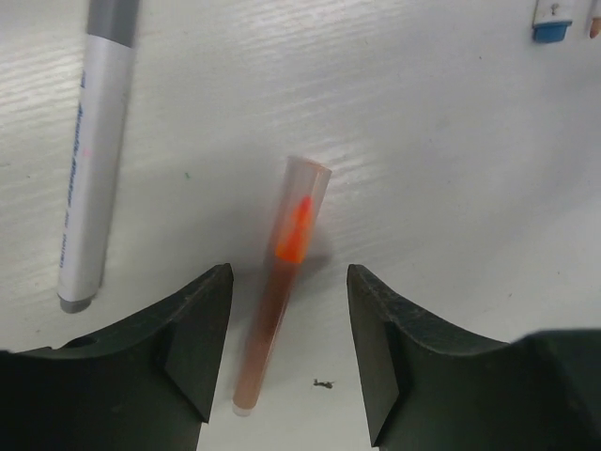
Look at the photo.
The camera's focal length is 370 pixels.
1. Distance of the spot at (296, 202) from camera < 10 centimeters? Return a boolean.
false
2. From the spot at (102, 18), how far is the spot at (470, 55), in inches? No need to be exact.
5 inches
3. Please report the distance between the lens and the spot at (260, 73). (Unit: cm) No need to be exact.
13 centimeters
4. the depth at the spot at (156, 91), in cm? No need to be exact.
12 centimeters
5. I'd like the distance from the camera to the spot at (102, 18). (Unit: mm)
103 millimeters
